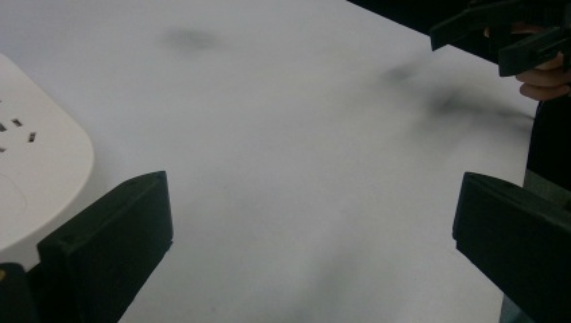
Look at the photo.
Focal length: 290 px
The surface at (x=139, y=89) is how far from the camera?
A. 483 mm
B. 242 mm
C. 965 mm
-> B.
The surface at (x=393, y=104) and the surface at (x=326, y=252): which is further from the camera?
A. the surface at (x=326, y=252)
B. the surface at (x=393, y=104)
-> B.
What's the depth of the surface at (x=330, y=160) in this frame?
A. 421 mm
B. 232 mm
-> B.
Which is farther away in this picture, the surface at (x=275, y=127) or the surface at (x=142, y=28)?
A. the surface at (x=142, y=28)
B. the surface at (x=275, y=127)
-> A.
